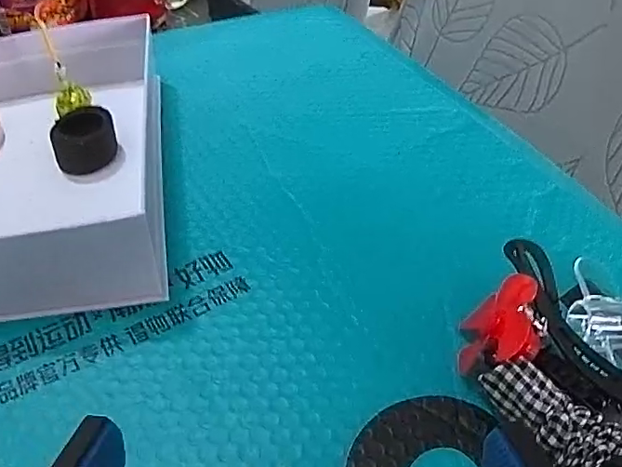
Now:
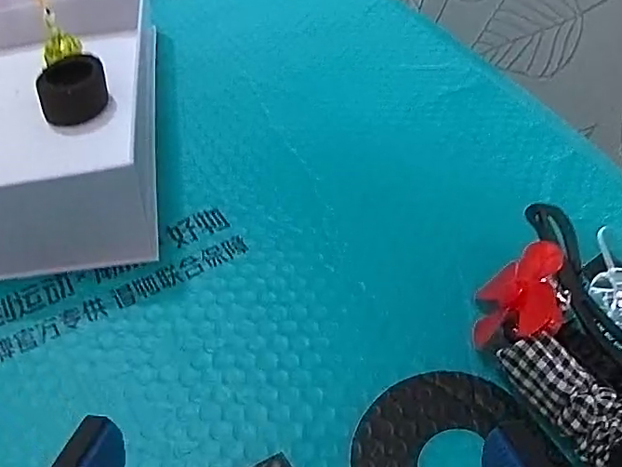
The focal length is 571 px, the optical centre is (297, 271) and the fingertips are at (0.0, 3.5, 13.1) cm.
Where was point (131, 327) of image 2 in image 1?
[145, 361]
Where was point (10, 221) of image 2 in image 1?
[32, 266]
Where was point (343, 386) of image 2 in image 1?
[338, 411]
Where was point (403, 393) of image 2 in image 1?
[392, 417]
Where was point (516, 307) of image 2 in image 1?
[495, 335]
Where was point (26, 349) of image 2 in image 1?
[49, 382]
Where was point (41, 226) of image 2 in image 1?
[60, 270]
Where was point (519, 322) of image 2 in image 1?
[498, 349]
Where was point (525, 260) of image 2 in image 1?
[503, 291]
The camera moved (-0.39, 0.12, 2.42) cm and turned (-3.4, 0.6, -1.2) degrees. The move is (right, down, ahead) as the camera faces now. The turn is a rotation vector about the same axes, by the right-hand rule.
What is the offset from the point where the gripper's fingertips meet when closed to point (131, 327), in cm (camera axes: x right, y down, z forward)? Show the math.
Same point in image 1: (145, 361)
Lens distortion: small
With the camera's turn undone = (145, 361) rotated by (3.4, -0.6, 1.2) degrees = (138, 324)
Parallax in x = 138 - 131 = 7 px, too small to triangulate
Estimated depth: about 23.2 cm
Right of the camera: about -7.0 cm
Down from the camera: about 2.4 cm
Offset = (right, down, depth) - fingertips = (-7.0, 2.4, 23.2) - (0.0, 3.5, 13.1) = (-7.0, -1.1, 10.1) cm
If I closed now, would that point be between the fingertips? no
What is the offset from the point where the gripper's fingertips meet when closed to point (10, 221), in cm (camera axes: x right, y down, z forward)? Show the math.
Same point in image 1: (32, 266)
Lens distortion: too large to triangulate
Estimated depth: about 21.8 cm
Right of the camera: about -12.1 cm
Down from the camera: about -2.1 cm
Offset = (right, down, depth) - fingertips = (-12.1, -2.1, 21.8) - (0.0, 3.5, 13.1) = (-12.1, -5.6, 8.7) cm
If I closed now, would that point be between the fingertips? no
